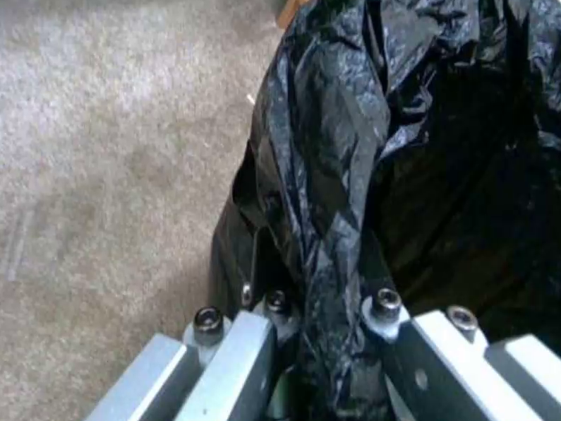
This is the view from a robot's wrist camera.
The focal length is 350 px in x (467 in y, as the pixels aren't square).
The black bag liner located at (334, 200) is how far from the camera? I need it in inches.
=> 4.1 inches
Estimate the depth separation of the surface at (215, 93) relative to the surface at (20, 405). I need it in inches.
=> 9.7 inches
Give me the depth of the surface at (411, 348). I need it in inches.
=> 3.5 inches
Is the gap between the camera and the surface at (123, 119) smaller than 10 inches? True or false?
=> false
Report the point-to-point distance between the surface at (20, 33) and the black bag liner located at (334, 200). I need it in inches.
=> 16.5 inches
